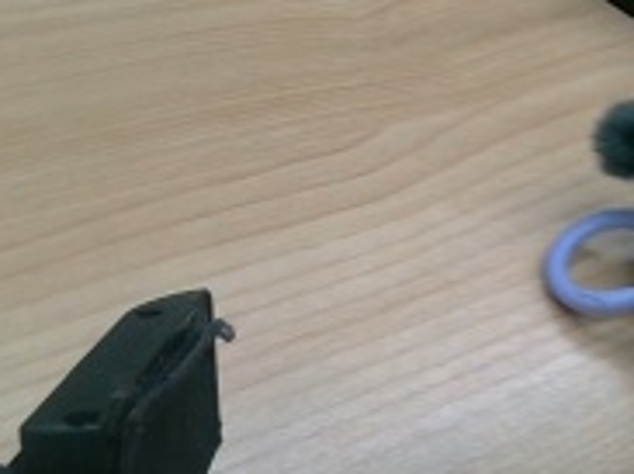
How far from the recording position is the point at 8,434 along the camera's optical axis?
136 millimetres

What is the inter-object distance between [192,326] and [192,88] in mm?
124

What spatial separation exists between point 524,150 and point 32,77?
12.7cm

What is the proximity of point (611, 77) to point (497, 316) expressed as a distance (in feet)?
0.30

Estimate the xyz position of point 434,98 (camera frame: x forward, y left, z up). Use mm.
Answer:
(200, -31, 36)

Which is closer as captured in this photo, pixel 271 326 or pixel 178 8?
pixel 271 326

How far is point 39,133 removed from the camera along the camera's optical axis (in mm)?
189

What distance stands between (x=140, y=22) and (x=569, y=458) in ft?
0.54

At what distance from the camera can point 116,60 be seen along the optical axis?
8.22 inches

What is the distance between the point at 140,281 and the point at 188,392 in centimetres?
8.1

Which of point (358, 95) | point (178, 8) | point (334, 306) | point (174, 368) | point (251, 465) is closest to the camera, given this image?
point (174, 368)

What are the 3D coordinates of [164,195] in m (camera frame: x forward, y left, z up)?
(0.176, 0.034, 0.009)

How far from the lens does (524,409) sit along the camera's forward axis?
0.14 meters

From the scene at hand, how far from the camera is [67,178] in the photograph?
17.9 centimetres

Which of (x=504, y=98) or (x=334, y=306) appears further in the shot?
(x=504, y=98)

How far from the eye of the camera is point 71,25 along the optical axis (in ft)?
0.72

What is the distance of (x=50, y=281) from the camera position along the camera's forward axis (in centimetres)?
15.9

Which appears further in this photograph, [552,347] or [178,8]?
[178,8]

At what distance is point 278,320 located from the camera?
0.502 feet

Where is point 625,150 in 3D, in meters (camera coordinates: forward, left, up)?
(0.145, -0.061, 0.017)

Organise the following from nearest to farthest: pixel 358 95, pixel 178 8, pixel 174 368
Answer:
pixel 174 368
pixel 358 95
pixel 178 8

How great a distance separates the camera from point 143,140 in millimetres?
188

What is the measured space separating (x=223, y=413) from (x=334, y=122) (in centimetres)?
8.5
